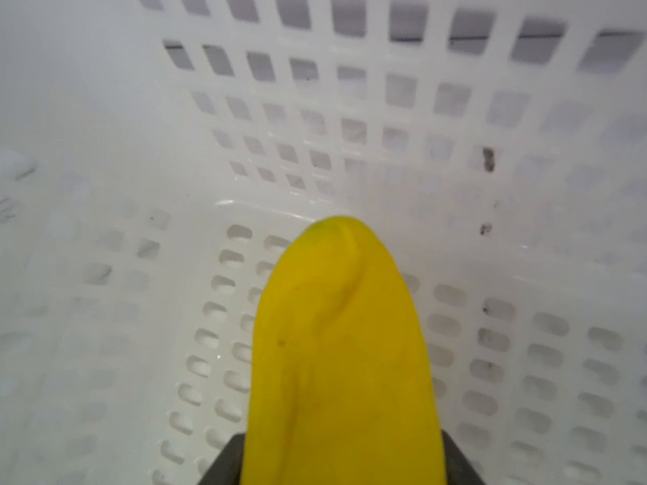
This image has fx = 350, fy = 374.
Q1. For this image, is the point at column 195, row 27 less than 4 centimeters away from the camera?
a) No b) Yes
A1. a

